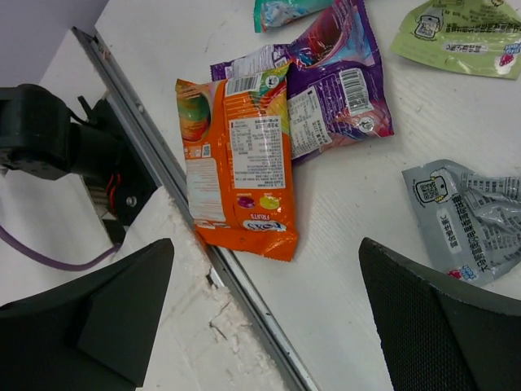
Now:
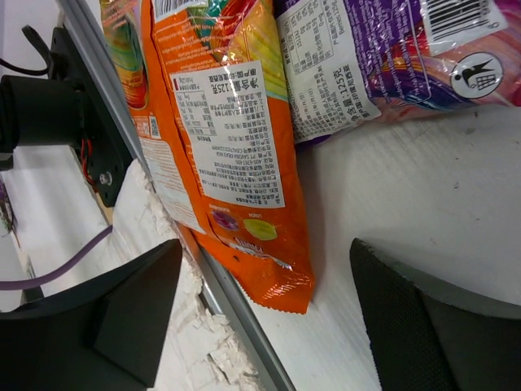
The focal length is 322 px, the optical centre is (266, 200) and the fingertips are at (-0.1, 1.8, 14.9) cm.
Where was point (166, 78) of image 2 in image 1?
[225, 122]
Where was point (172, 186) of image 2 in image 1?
[208, 188]
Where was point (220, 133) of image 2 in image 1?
[255, 149]
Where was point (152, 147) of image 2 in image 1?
[200, 164]
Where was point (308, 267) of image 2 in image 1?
[294, 228]
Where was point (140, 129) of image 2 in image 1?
[191, 154]
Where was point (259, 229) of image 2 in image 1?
[269, 203]
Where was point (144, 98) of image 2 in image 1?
[201, 135]
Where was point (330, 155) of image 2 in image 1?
[305, 169]
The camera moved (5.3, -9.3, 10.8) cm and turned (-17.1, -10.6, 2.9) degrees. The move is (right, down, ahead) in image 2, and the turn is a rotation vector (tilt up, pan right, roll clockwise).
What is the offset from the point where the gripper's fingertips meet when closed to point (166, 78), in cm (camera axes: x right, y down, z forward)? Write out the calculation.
In image 1: (225, 122)
Lens distortion: small
With the camera's turn undone = (225, 122) rotated by (17.1, 10.6, -2.9) degrees = (277, 11)
Parallax in x = 277 - 166 = 111 px
Pixels from centre = 277 - 266 = 11 px
Depth = (focal length * move right - pixels from centre * move ahead) / parallax = (322 * 5.3 - 11 * 10.8) / 111 = (1706.6 - 118.8) / 111 = 1587.8 / 111 = 14.3 cm
Right of the camera = (x - centre x) * depth / focal length = (166 - 266) * 14.3 / 322 = -4.4 cm
Down from the camera = (y - centre y) * depth / focal length = (78 - 200) * 14.3 / 322 = -5.4 cm
From the fingertips = (right, down, depth) - fingertips = (-4.4, -5.4, 14.3) - (-0.1, 1.8, 14.9) = (-4.3, -7.2, -0.6) cm
Would closing now pinch that exact spot? no
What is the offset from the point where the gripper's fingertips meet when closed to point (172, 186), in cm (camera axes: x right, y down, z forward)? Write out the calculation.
In image 1: (208, 188)
Lens distortion: small
With the camera's turn undone = (208, 188) rotated by (17.1, 10.6, -2.9) degrees = (264, 90)
Parallax in y = 90 - 186 = -96 px
Pixels from centre = 90 - 200 = -110 px
Depth = (focal length * move down - pixels from centre * move ahead) / parallax = (322 * (-9.3) - (-110) * 10.8) / (-96) = (-2994.6 - (-1188)) / (-96) = -1806.6 / (-96) = 18.8 cm
Right of the camera = (x - centre x) * depth / focal length = (172 - 266) * 18.8 / 322 = -5.5 cm
Down from the camera = (y - centre y) * depth / focal length = (186 - 200) * 18.8 / 322 = -0.8 cm
From the fingertips = (right, down, depth) - fingertips = (-5.5, -0.8, 18.8) - (-0.1, 1.8, 14.9) = (-5.4, -2.6, 3.9) cm
Would closing now pinch that exact spot? no
